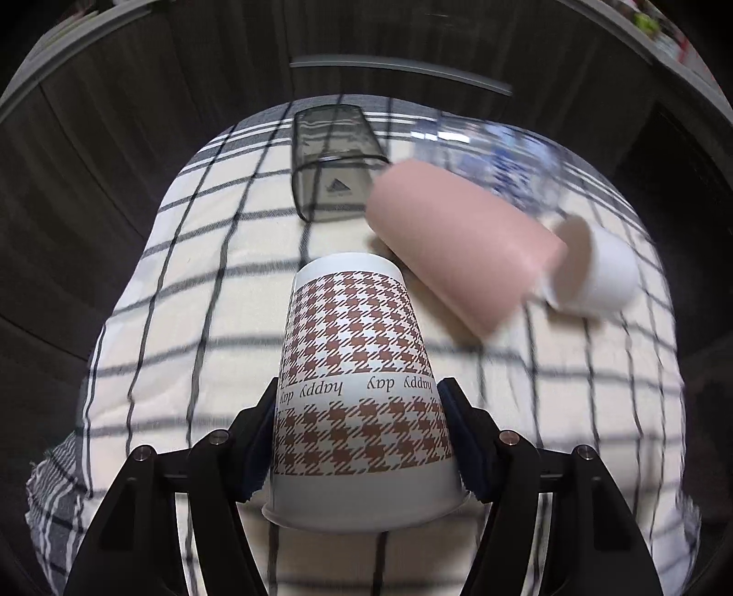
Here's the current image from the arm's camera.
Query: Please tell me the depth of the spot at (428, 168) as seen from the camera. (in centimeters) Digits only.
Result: 14.7
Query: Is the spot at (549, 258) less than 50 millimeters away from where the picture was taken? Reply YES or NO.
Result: NO
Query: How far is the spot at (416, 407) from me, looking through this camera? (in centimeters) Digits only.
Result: 7.7
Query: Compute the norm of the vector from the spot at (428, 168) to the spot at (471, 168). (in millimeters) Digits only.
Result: 40
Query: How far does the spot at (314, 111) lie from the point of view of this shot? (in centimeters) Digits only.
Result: 18.4
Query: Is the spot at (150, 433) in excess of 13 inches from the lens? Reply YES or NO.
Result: NO
